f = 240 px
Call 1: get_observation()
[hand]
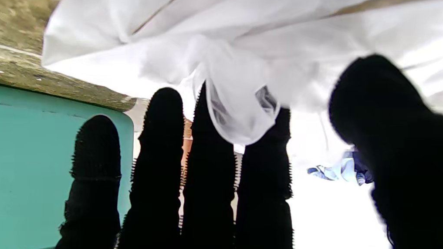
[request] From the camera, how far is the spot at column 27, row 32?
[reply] Around 103 millimeters.
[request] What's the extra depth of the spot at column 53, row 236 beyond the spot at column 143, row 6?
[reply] Around 116 millimeters.
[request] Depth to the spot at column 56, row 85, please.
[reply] Around 189 millimeters.
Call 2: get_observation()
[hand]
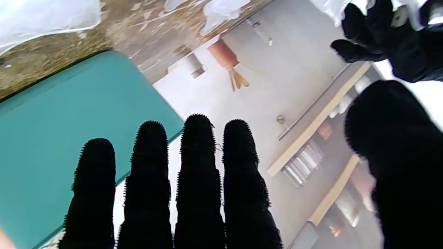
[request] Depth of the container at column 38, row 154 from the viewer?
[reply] Around 229 millimeters.
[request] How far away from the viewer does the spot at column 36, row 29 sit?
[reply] Around 187 millimeters.
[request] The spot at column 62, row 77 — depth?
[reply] Around 263 millimeters.
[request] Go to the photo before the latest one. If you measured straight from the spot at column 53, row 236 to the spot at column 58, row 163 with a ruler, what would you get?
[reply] Around 68 millimeters.
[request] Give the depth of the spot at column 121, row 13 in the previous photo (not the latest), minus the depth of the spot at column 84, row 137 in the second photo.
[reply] -164 millimeters.
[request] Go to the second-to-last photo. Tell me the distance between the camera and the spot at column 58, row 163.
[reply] Around 214 millimeters.
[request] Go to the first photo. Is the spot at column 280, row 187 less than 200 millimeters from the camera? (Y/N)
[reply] Y.
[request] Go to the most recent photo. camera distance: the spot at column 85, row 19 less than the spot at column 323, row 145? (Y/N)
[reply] Y.
